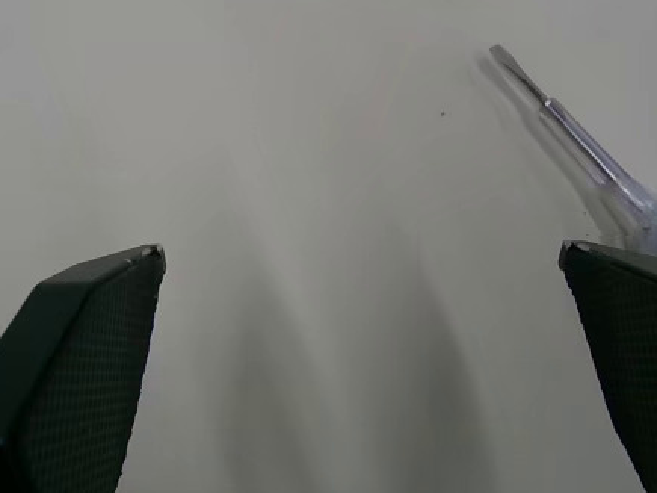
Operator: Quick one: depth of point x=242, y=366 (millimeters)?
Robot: I'd say 138 millimeters.
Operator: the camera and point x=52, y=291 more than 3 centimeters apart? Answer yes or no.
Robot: Yes
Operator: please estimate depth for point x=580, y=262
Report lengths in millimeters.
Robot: Close to 97 millimeters.
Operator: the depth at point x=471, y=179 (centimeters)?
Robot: 15.2 centimeters.
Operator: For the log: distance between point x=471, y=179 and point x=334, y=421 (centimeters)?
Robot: roughly 6.9 centimeters
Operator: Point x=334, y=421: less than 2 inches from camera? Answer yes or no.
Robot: No
